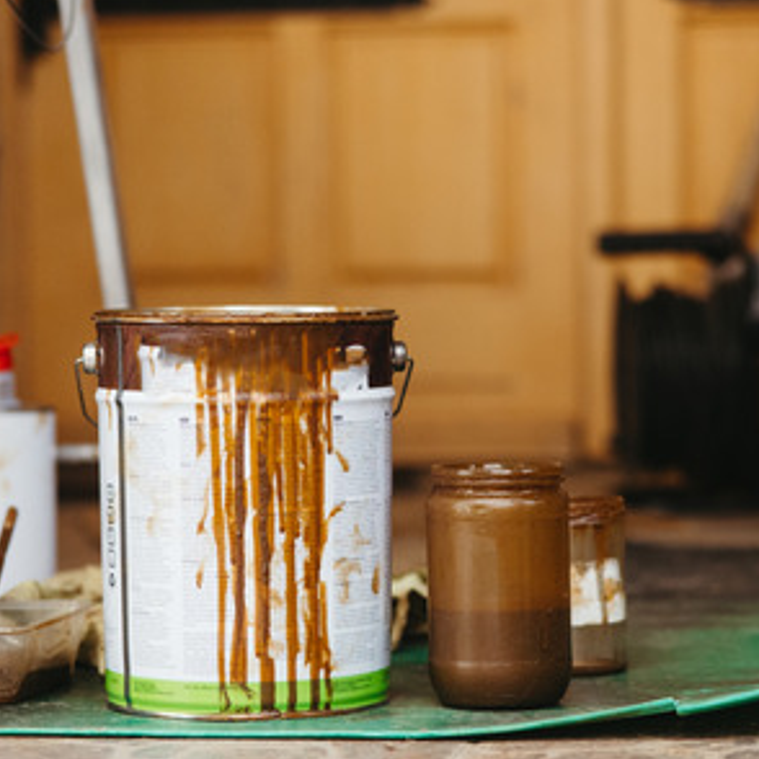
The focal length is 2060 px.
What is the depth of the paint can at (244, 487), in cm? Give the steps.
Endpoints: (244, 306), (244, 719)
Physical span ≈ 29.9 cm
Span in the image = 719 − 306 = 413 px
Distance from the camera = focal length × physical span ÷ span in the image = 2060 × 29.9 ÷ 413 = 149.1 cm
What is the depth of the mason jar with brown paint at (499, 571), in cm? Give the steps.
Endpoints: (497, 461), (501, 710)
Physical span ≈ 18.0 cm
Span in the image = √((501 − 497)² + (710 − 461)²) = 249 px
Distance from the camera = focal length × physical span ÷ span in the image = 2060 × 18.0 ÷ 249 = 148.9 cm
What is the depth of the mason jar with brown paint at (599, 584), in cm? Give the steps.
Endpoints: (595, 495), (599, 676)
Physical span ≈ 14.6 cm
Span in the image = √((599 − 595)² + (676 − 495)²) = 181 px
Distance from the camera = focal length × physical span ÷ span in the image = 2060 × 14.6 ÷ 181 = 166.2 cm
